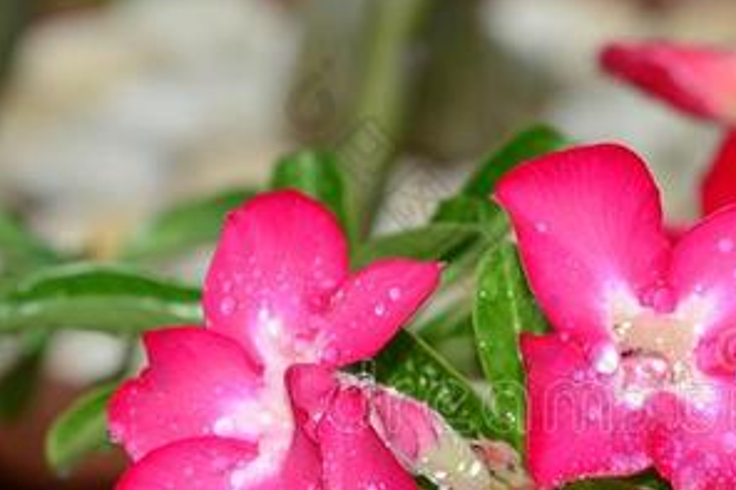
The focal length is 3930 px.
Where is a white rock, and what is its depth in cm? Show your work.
Location: (558, 21)
Edges: (481, 18), (647, 26)
Span in pixels = √((647 - 481)² + (26 - 18)²) = 166 px
True span ≈ 6.5 cm
Distance from the camera = focal length × true span / span in pixels = 3930 × 6.5 / 166 = 153.9 cm
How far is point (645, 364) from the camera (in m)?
0.528
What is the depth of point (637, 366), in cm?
52.7
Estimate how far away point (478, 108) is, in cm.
138.5
